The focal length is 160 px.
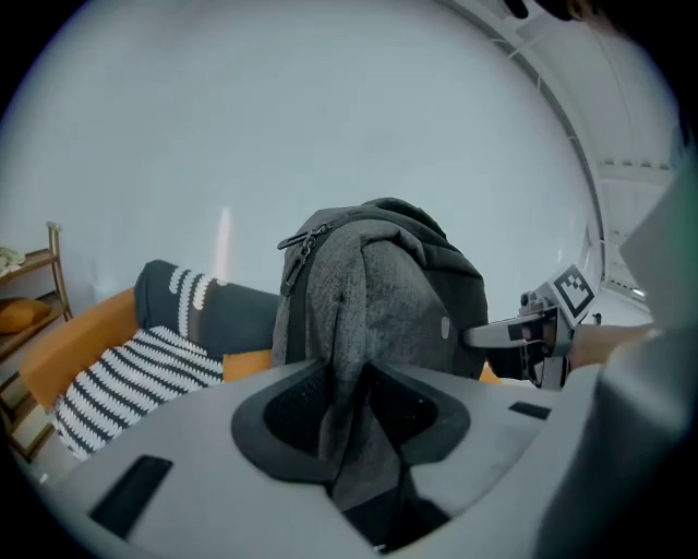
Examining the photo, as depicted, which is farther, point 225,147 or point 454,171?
point 454,171

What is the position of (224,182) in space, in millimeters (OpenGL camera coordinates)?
(-413, 321, -420)

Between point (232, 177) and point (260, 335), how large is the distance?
540 mm

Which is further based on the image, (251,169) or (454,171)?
(454,171)

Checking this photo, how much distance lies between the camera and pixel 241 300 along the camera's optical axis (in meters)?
0.50

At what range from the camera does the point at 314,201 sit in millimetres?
500

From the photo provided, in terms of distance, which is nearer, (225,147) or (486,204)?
(225,147)

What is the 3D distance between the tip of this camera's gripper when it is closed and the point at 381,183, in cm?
56.8

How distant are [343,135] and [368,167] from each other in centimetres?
13.8

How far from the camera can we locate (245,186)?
17.40 inches

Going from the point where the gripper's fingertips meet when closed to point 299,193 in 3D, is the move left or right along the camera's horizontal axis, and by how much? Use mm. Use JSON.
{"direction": "left", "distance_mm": 169}

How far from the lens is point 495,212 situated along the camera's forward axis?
622 millimetres

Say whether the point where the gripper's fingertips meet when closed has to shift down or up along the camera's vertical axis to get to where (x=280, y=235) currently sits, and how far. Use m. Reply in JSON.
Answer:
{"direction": "up", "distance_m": 0.201}

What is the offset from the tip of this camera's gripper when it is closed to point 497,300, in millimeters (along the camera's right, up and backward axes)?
(884, -73, -679)

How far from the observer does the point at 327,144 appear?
44.8 centimetres

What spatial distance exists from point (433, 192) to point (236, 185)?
70.4cm

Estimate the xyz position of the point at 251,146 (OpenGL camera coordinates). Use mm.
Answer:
(-318, 432, -402)

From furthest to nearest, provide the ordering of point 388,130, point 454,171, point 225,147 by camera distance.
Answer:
point 454,171, point 388,130, point 225,147

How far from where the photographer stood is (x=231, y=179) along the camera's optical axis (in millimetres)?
423

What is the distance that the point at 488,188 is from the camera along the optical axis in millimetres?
579

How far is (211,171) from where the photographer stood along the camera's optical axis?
15.57 inches

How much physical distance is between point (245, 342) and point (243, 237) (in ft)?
1.18

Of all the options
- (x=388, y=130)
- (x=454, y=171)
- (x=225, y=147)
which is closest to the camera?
(x=225, y=147)

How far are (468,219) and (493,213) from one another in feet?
0.64

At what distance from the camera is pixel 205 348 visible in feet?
1.50

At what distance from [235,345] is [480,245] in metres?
1.11

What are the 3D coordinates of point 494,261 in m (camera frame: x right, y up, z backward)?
(0.767, 0.097, -0.703)
